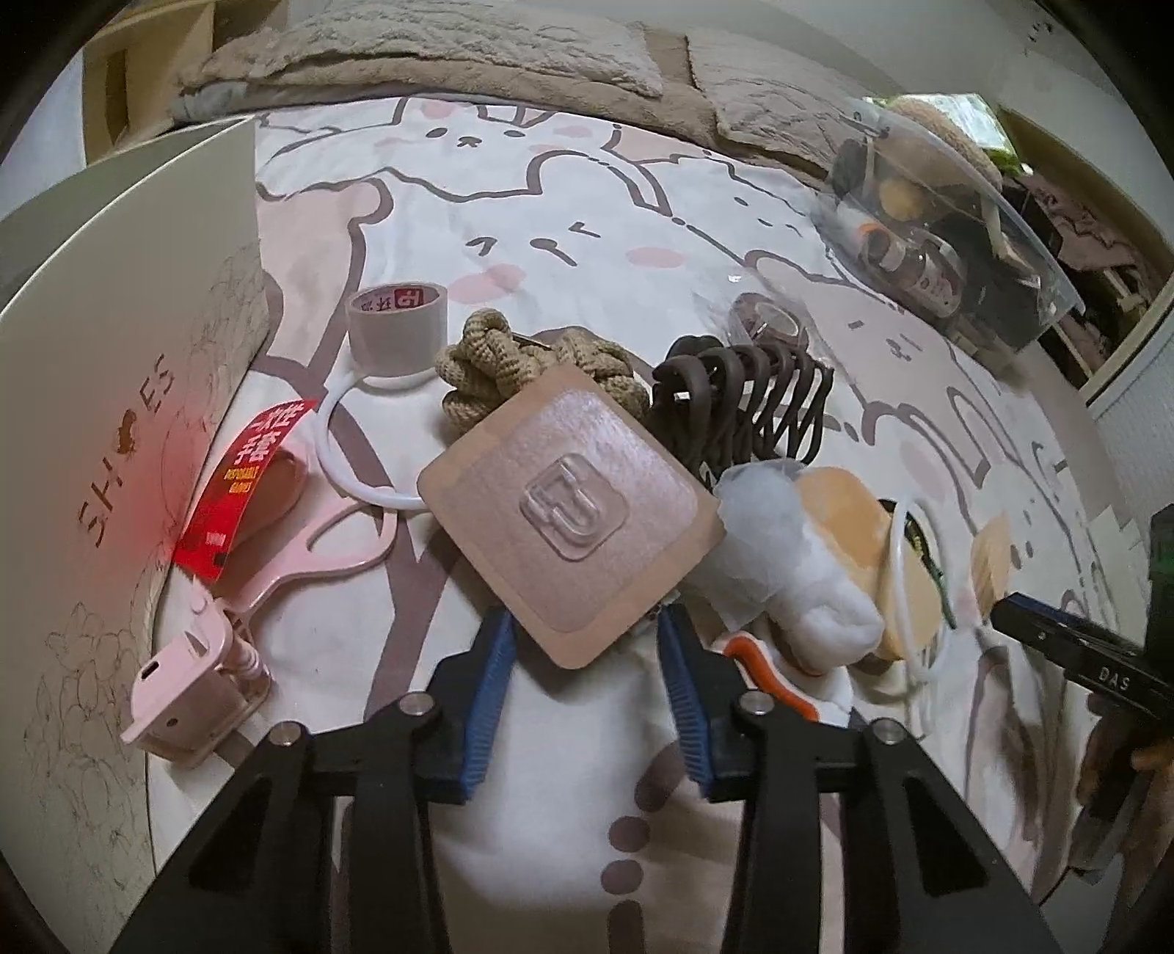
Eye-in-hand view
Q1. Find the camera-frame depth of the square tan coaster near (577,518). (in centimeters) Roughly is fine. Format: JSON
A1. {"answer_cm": 12}

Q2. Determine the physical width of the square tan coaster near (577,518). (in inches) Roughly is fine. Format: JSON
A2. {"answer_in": 3}

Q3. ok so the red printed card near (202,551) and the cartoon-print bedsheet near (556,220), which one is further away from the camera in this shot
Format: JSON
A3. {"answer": "cartoon-print bedsheet"}

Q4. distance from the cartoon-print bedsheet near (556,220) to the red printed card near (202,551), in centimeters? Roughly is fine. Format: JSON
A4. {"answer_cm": 30}

